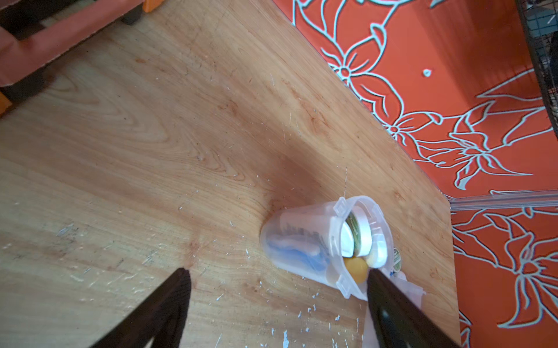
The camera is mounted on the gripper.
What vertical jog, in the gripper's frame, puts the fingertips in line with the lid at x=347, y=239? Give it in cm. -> Down: 5.7 cm.
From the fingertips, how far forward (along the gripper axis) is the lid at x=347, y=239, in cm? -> ~7.9 cm.
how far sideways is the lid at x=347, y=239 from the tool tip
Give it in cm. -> Right: 6.4 cm.
